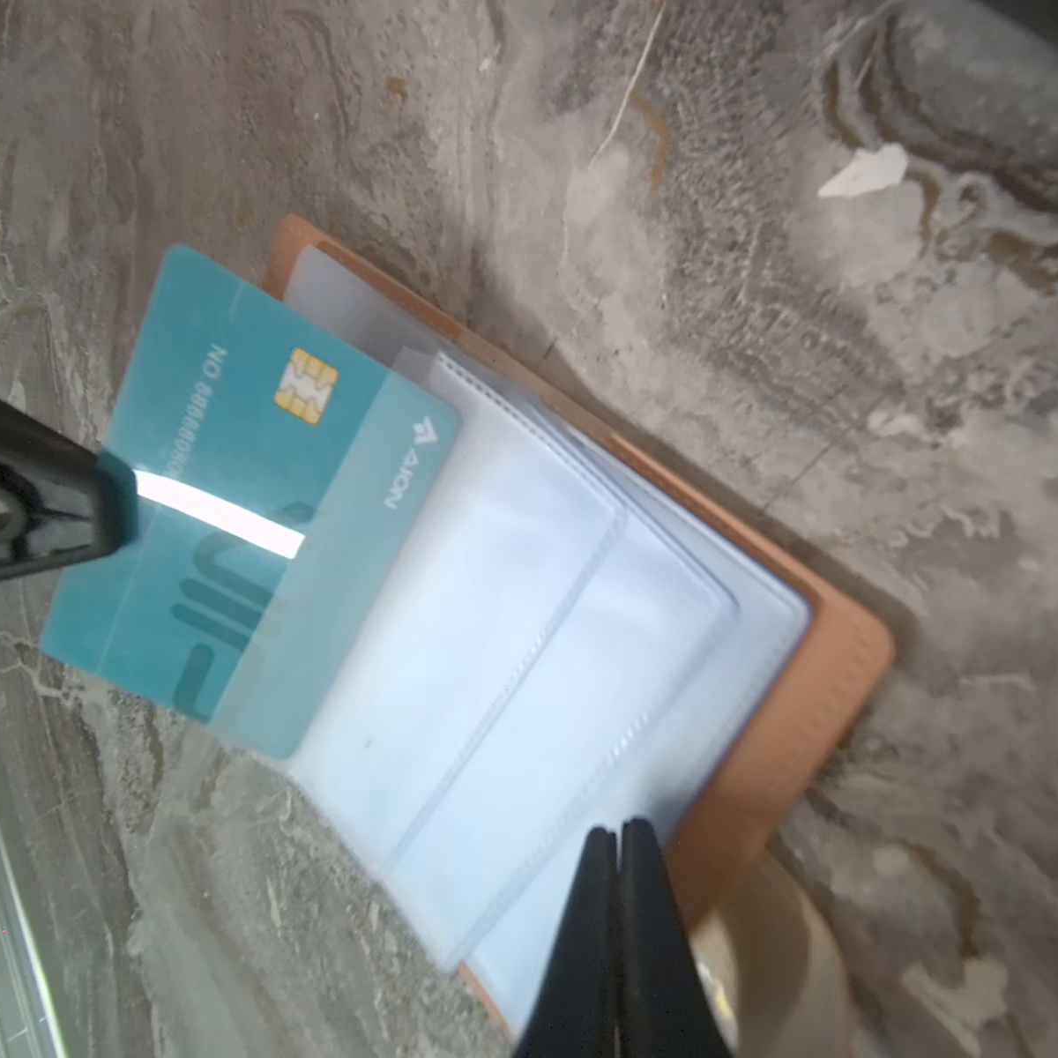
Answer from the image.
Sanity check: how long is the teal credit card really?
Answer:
close to 8.3 cm
